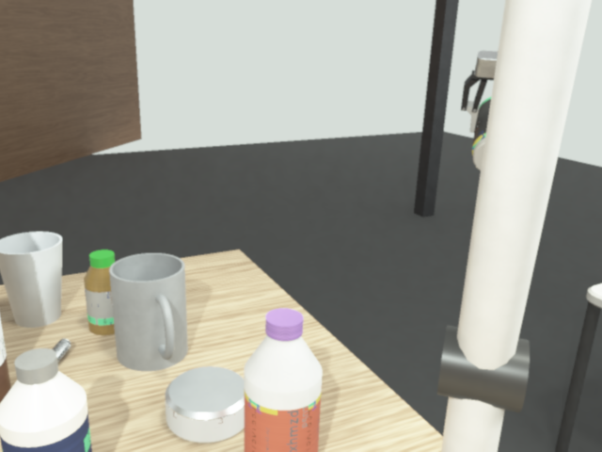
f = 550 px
In camera coordinates, the mug at <148, 310> has a depth of 60.5 cm.
The bottle at <100, 293> has a depth from the camera of 68.1 cm.
Weighing pixel <146, 337> against pixel <517, 318> for camera distance, the nearer is pixel <517, 318>.
Pixel <193, 370> lies at roughly 57.6 cm from the camera.
Between pixel <114, 355> and pixel <53, 432>, the one closer to the camera is pixel <53, 432>.
